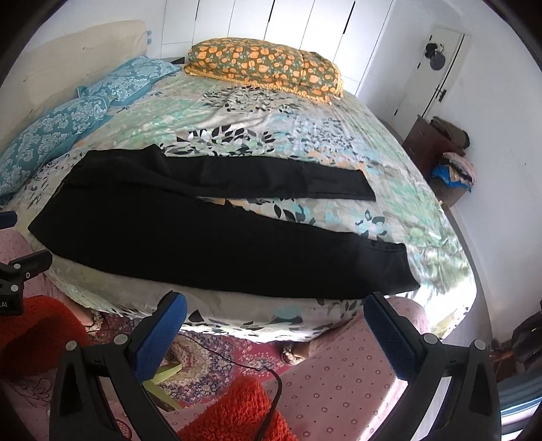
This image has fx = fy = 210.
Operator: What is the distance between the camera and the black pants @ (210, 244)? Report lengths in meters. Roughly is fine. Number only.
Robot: 0.36
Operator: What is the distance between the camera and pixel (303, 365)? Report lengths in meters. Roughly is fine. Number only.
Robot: 0.23
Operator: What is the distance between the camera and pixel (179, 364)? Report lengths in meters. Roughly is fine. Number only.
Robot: 0.55
